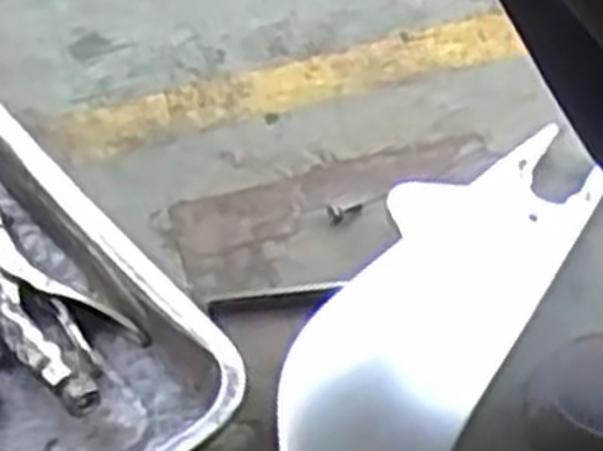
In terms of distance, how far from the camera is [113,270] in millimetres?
682

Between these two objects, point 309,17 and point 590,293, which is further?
point 309,17

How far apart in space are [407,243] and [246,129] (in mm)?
170

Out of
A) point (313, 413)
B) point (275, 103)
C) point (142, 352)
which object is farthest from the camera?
point (275, 103)

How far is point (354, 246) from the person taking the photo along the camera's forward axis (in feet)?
2.381

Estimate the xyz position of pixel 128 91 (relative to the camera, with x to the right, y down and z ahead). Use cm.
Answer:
(-11.8, -9.1, 82.8)

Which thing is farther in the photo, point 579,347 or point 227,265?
point 227,265

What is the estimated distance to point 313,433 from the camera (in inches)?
23.64

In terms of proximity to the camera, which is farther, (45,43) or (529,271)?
(45,43)

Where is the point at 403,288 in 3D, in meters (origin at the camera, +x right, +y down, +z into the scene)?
(0.056, 0.034, 0.654)

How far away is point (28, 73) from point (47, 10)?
8.4 centimetres

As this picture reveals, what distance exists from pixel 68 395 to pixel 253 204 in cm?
17.6

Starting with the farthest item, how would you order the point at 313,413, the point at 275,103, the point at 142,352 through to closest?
the point at 275,103 > the point at 142,352 > the point at 313,413

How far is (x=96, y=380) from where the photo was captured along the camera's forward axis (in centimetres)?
66.1

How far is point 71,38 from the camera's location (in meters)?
0.873

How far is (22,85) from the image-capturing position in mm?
828

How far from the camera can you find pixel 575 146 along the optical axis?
29.19 inches

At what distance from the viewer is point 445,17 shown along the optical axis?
0.852 m

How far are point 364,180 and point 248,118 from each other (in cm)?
9.9

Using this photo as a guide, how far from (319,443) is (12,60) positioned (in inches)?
15.63

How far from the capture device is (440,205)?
69.4 centimetres

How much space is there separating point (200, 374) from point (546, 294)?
7.62 inches

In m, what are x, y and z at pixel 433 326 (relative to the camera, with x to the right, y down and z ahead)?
(0.072, 0.055, 0.646)
